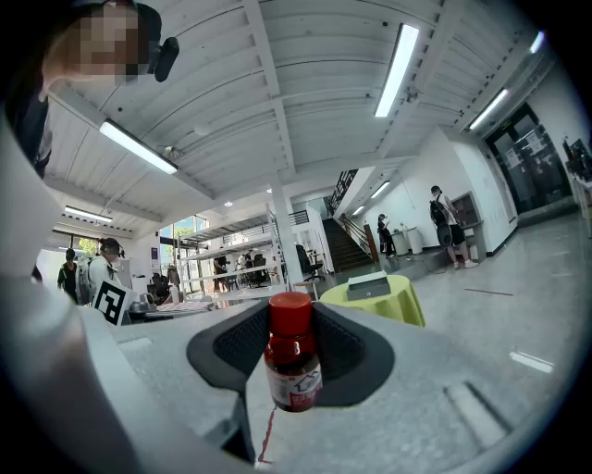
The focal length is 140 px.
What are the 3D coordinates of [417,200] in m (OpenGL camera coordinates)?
(3.398, 0.922, -3.045)

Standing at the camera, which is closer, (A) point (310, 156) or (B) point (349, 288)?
(B) point (349, 288)

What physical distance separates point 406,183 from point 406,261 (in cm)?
226.0

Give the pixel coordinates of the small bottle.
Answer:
(292,370)

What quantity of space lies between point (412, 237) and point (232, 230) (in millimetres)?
4614

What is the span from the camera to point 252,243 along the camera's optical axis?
2180mm

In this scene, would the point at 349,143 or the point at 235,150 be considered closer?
the point at 235,150

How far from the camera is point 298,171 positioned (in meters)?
2.753

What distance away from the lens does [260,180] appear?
2800mm

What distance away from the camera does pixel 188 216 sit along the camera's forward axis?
3008 millimetres

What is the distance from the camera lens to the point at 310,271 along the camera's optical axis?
3.716 m

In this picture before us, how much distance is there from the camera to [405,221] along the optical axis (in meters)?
3.734

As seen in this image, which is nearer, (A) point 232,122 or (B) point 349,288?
(B) point 349,288

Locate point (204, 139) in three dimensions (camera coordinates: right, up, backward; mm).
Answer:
(-1262, 1342, -1556)

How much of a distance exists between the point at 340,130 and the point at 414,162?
250.5 cm

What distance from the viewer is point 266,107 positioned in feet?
4.554

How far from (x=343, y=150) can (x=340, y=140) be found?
1.066 ft

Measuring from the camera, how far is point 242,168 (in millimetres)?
2419
